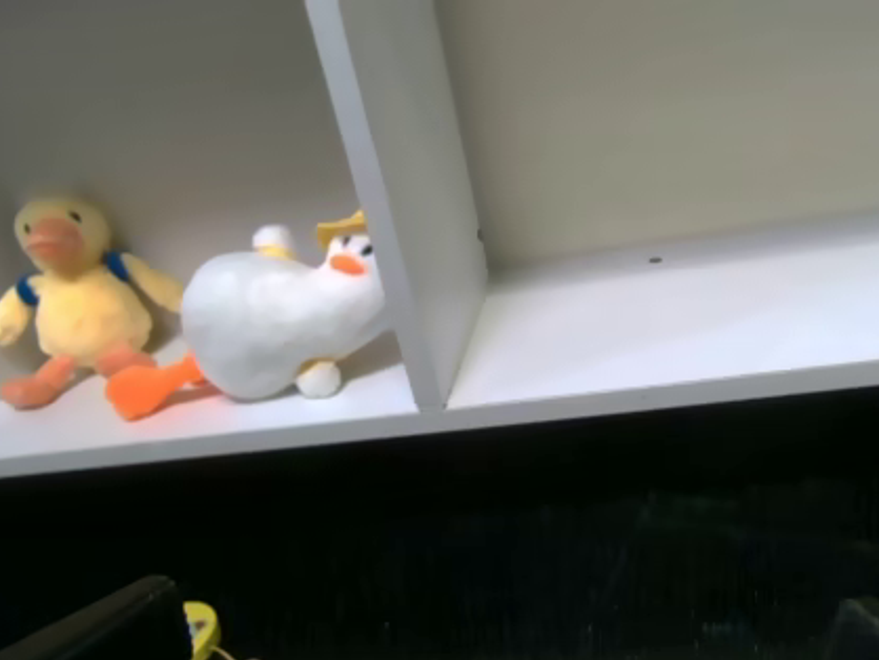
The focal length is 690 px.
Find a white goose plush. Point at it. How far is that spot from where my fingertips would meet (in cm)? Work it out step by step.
Where the fingertips would meet: at (517, 596), depth ≈ 9.9 cm
White goose plush: at (282, 316), depth ≈ 33.6 cm
Ahead = object depth - fingertip depth = 33.6 - 9.9 = 23.7 cm
Right of the fingertips ≈ -11.4 cm
Down from the fingertips ≈ -6.4 cm
Straight-line distance = √(ahead² + right² + down²) = √(23.7² + (-11.4)² + (-6.4)²) = 27.1 cm
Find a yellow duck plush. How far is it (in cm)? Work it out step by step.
Location: (91, 322)
Edges: (60, 393), (107, 225)
Span in the image = √((107 - 60)² + (393 - 225)²) = 174 px
Actual span ≈ 11.5 cm
Distance = focal length × actual span / span in the image = 690 × 11.5 / 174 = 45.6 cm
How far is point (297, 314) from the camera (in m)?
0.34
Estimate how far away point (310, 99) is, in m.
0.44
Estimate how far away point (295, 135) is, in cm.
44.7
